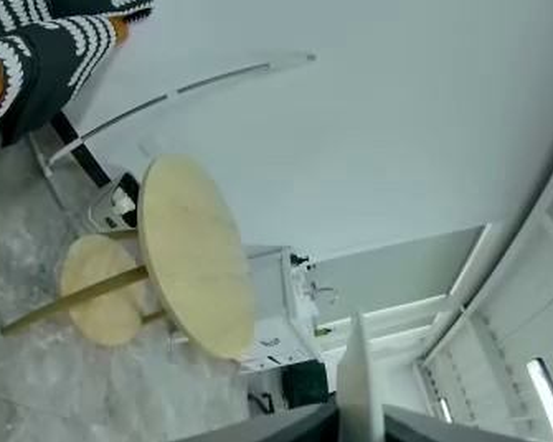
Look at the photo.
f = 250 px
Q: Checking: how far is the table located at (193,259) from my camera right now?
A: roughly 57.6 centimetres
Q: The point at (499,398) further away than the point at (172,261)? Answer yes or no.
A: yes
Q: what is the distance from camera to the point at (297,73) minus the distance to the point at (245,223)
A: roughly -46.1 centimetres
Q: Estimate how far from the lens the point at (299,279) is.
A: roughly 167.6 centimetres
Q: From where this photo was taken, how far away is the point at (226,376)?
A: roughly 169.8 centimetres
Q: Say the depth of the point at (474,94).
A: roughly 90.8 centimetres
